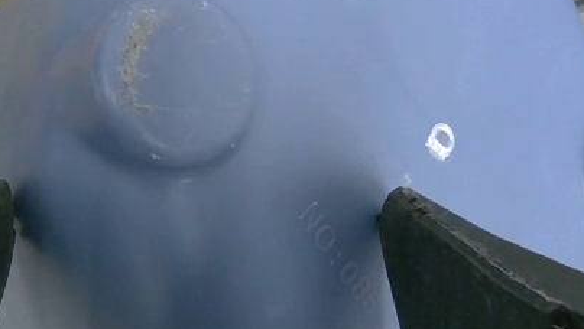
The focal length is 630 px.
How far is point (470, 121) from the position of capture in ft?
0.554

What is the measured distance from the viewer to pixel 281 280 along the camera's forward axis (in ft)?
0.443

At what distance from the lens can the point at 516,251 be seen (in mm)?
107

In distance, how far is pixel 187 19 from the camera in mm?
119

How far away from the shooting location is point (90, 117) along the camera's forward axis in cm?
11.5

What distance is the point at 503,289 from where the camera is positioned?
94 mm

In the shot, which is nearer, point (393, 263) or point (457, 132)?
point (393, 263)

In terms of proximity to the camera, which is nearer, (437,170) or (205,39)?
(205,39)

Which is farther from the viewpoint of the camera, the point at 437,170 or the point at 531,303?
the point at 437,170

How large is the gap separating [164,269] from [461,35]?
0.099 metres

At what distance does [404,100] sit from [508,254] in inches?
2.34

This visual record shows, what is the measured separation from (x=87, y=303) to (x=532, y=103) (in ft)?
0.429

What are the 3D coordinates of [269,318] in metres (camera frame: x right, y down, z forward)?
(-0.005, 0.032, 0.134)

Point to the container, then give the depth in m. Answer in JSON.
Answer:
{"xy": [297, 103], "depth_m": 0.139}

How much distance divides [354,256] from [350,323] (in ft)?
0.049

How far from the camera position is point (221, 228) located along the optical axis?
12.8 centimetres

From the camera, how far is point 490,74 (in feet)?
0.572

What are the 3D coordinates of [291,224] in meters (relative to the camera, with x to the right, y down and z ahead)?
(-0.001, 0.013, 0.137)
